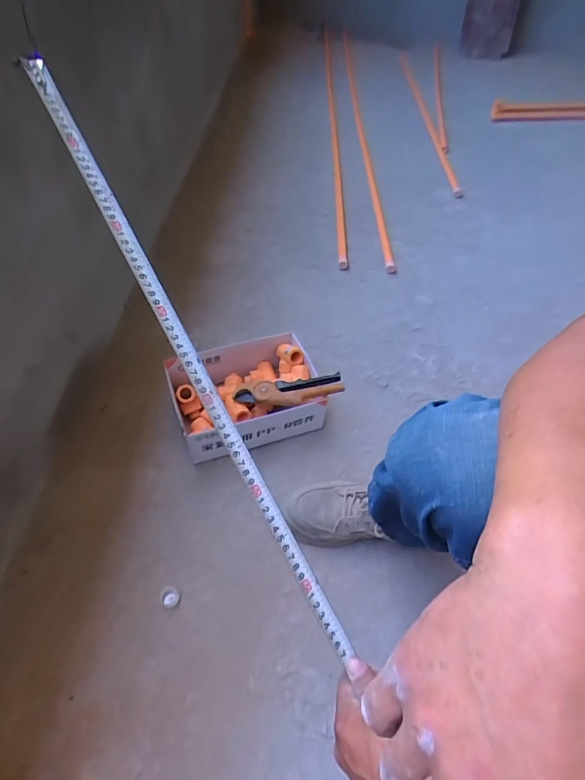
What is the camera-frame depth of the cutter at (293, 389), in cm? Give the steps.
Edges: (233, 399), (344, 386)
Physical size across the view ≈ 21.4 cm
Apparent size = √((344 − 233)² + (399 − 386)²) = 112 px
Focal length ≈ 440 px
Depth = focal length × physical size ÷ apparent size = 440 × 21.4 ÷ 112 = 84.1 cm
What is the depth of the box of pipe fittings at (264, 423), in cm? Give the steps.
Edges: (175, 413), (315, 375)
Physical size across the view ≈ 29.6 cm
Apparent size = √((315 − 175)² + (413 − 375)²) = 145 px
Depth = focal length × physical size ÷ apparent size = 440 × 29.6 ÷ 145 = 89.8 cm
